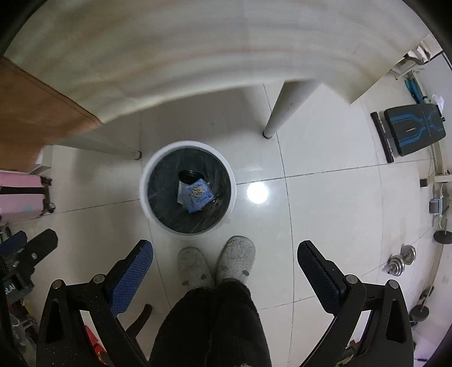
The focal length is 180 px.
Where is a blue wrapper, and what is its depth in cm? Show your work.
Pixel: (197, 195)
Edges: (181, 203), (206, 182)
Size in pixels = sqrt((206 - 181)^2 + (203 - 182)^2) = 33 px
Physical size: about 10.5 cm
Depth = focal length * physical size / size in pixels = 180 * 10.5 / 33 = 57.3 cm
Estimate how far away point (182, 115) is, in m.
0.69
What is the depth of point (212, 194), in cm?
53.4
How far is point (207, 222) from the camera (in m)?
0.48
